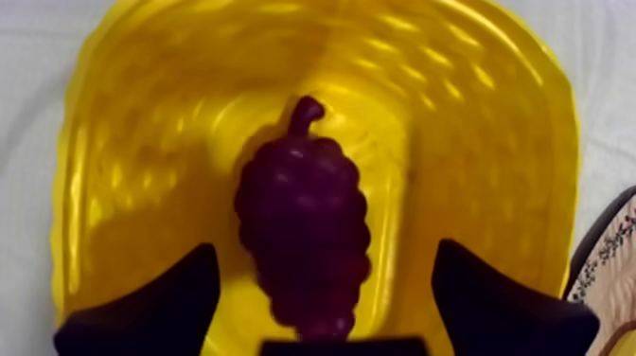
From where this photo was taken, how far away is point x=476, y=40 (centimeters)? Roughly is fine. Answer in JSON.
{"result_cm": 14}
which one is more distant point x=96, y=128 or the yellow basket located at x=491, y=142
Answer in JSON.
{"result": "yellow basket located at x=491, y=142"}
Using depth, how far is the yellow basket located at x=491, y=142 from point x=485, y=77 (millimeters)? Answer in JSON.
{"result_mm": 32}
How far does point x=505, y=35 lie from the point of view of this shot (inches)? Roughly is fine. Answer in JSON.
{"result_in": 5}
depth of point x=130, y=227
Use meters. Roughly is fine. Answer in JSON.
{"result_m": 0.15}
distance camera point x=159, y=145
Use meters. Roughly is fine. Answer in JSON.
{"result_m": 0.17}
